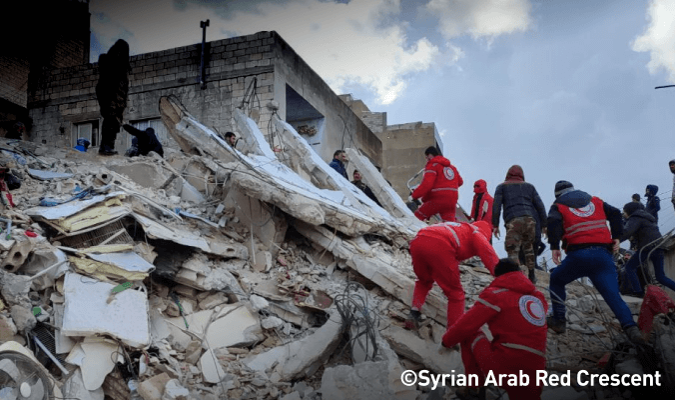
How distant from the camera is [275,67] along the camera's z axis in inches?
464

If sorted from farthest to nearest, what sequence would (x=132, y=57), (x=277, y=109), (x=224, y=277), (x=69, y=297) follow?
(x=132, y=57)
(x=277, y=109)
(x=224, y=277)
(x=69, y=297)

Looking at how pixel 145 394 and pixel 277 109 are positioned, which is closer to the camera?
pixel 145 394

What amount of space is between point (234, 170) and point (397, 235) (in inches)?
84.7

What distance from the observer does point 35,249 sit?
4.05m

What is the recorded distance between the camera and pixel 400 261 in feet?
19.0

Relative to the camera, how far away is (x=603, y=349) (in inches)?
168

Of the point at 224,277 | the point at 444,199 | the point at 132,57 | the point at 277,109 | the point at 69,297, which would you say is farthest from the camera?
the point at 132,57

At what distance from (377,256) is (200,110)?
823 centimetres

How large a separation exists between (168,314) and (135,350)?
2.18 feet

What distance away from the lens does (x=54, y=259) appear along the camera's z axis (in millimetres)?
4051

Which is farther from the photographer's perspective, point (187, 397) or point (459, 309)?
point (459, 309)

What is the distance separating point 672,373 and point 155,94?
1227 cm

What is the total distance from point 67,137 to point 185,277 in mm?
10866

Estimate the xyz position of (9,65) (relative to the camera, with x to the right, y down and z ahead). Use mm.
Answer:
(-12252, -5016, 18781)

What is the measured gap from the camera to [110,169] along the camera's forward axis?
664 cm

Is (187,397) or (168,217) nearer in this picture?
(187,397)

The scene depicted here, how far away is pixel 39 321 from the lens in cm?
364

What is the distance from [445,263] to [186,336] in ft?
7.42

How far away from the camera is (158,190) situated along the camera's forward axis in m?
6.38

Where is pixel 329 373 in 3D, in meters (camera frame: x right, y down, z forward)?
(-0.06, 1.19, 3.44)

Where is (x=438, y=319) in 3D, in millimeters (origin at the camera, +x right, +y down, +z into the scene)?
(943, 1110, 4680)

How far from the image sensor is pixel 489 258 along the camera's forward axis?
4109 millimetres
